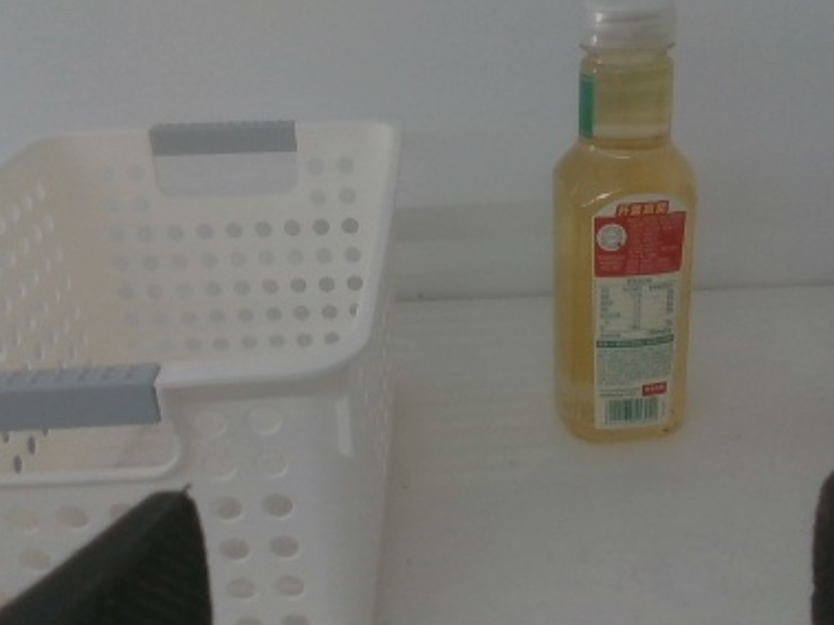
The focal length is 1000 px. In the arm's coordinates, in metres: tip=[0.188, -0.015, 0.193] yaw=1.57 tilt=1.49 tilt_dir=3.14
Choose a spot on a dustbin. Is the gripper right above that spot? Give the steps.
Dustbin: at (108, 408)
Where the gripper would land: below the image
Offset right in the image ≈ -0.098 m
Offset up in the image ≈ 0.125 m
Image right, in the arm's axes = (cos(yaw), sin(yaw)) = (cos(1.57), sin(1.57)) = (0.001, 1.000)
Image up, in the arm's axes = (-sin(yaw), cos(yaw)) = (-1.000, 0.001)
Move = offset right * image right + offset up * image up = -0.098 * (0.001, 1.000) + 0.125 * (-1.000, 0.001) = (-0.125, -0.098) m
Target = tip + move = (0.188, -0.015) + (-0.125, -0.098) = (0.063, -0.113) m
Distance to move = sqrt((-0.125)^2 + (-0.098)^2) = 0.159 m
Lined up (within 0.02 m)? 0.159 >= 0.02, so no
